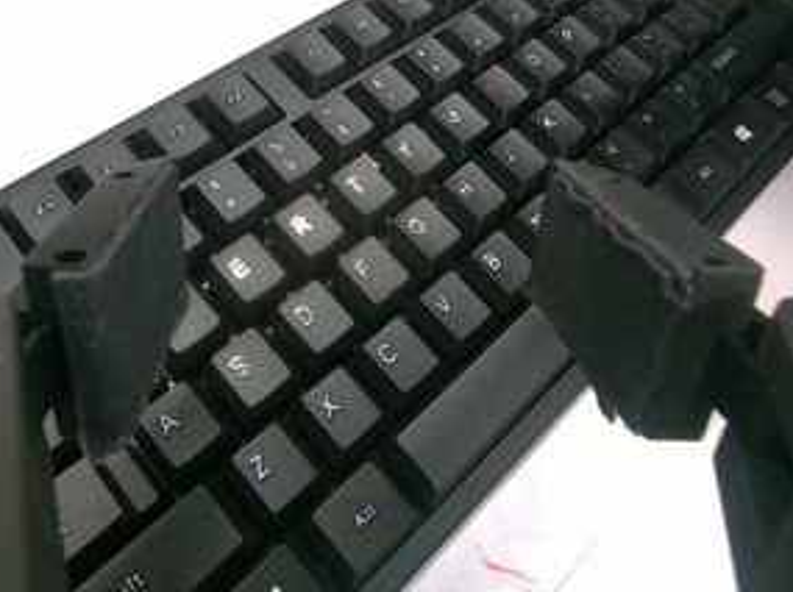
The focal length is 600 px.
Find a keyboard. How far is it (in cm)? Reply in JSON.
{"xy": [563, 43], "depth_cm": 19.3}
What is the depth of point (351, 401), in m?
0.13
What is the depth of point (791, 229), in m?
0.19
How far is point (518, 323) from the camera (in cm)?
14.7
